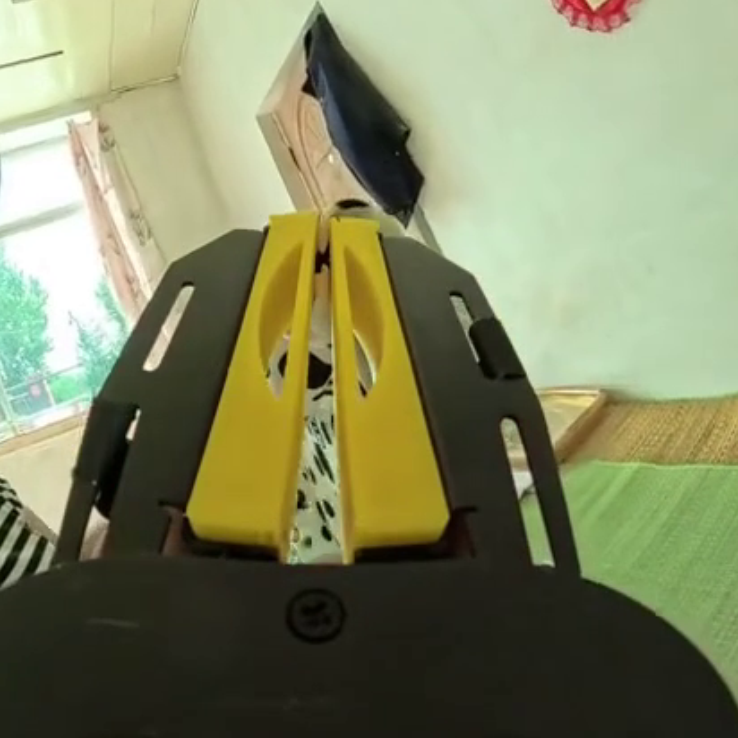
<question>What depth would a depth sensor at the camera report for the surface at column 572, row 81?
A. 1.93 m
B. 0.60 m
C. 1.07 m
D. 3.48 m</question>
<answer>C.</answer>
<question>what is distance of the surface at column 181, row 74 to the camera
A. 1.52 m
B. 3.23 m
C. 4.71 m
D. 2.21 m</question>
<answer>B.</answer>
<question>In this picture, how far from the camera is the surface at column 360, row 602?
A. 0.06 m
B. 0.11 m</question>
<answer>A.</answer>
